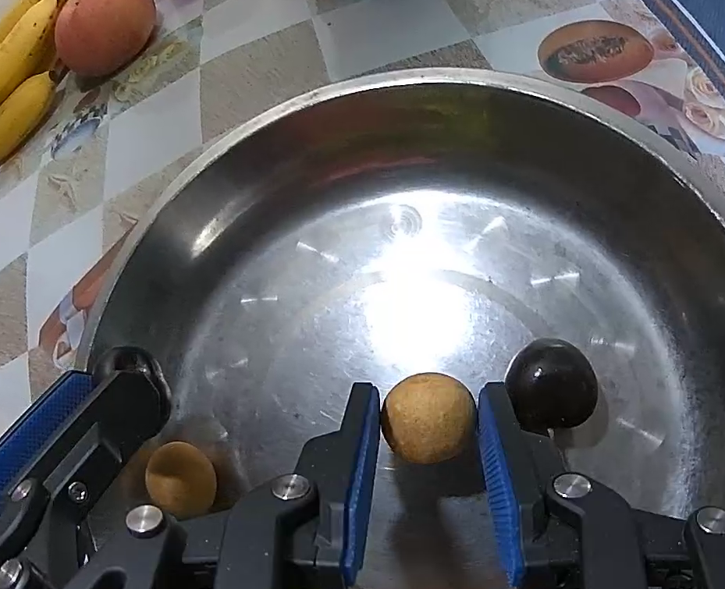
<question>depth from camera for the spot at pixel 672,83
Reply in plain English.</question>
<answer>Relative to the camera, the spot at pixel 672,83 sits at a depth of 5.9 inches.</answer>
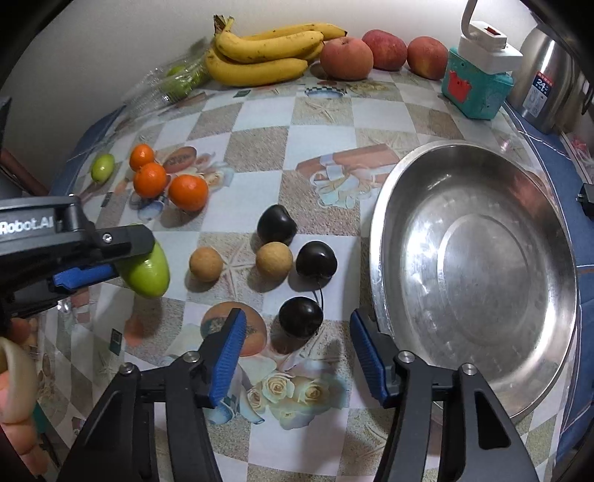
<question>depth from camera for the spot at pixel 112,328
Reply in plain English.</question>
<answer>Relative to the camera, the spot at pixel 112,328 sits at a depth of 6.5 inches.</answer>
